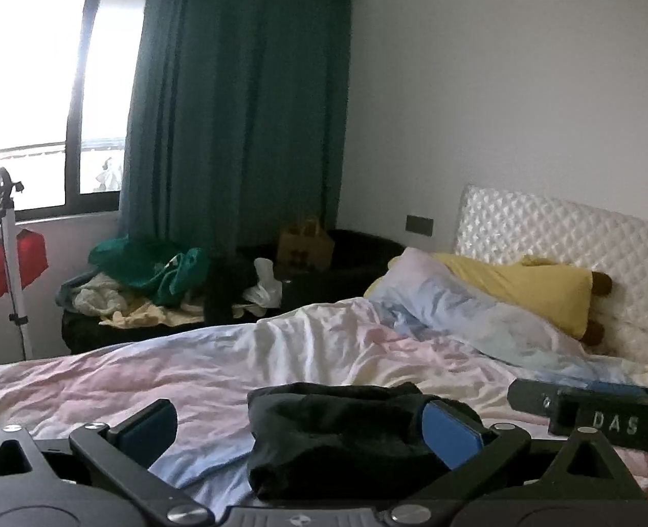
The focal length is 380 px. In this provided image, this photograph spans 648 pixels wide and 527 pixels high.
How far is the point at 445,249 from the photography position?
1754 mm

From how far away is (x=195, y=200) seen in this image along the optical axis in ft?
6.55

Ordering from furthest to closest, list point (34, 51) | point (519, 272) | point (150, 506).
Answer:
point (34, 51), point (519, 272), point (150, 506)

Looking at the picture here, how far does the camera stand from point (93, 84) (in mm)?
1770

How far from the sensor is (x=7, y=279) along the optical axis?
3.571ft

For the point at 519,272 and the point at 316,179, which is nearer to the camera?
the point at 519,272

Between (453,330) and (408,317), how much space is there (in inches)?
5.78

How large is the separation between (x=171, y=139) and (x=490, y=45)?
1669 millimetres

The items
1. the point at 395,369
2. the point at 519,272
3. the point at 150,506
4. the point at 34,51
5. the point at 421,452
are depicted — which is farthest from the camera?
the point at 34,51

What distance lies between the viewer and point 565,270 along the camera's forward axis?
105.9 cm

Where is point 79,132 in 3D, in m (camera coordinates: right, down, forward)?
(-1.371, -0.800, 1.774)

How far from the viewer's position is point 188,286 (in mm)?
1615

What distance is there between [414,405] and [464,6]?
190.2 cm

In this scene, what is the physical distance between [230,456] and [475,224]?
51.76 inches

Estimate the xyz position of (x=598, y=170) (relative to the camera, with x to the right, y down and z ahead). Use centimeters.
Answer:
(99.0, -37.2, 110.0)

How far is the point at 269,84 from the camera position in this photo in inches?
83.07

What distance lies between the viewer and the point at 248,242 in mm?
2191

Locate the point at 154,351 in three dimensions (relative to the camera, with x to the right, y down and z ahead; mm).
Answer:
(-394, 197, 811)

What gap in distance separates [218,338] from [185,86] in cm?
158.2

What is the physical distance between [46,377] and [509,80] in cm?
190.4

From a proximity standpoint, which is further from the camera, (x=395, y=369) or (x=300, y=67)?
(x=300, y=67)

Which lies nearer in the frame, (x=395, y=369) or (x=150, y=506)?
(x=150, y=506)

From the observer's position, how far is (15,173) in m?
1.59
